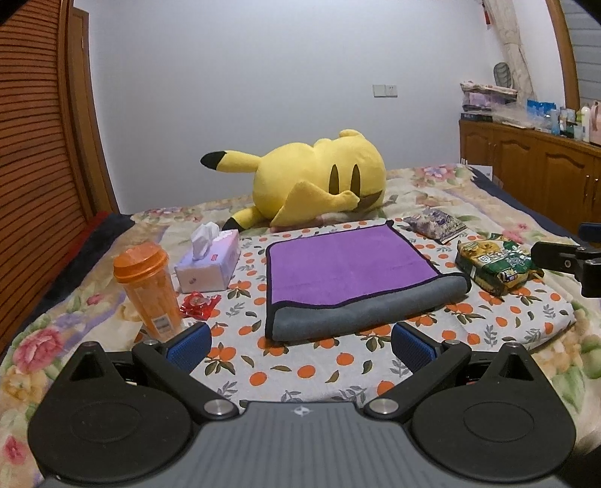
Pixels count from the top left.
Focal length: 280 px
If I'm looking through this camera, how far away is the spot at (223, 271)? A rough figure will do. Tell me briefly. Depth: 48 cm.
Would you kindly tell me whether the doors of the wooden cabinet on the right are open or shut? The cabinet doors are shut.
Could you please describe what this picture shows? A gripper with dark jaws faces a bed with floral bedding, on which there are a purple and grey cloth, a tissue box, an orange container, some packets and a large yellow plush toy, with a wooden cabinet in the background.
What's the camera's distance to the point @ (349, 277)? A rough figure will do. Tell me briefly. Its depth is about 47 cm.
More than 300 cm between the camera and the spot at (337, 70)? No.
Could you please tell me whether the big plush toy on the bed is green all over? No, it's mainly yellow.
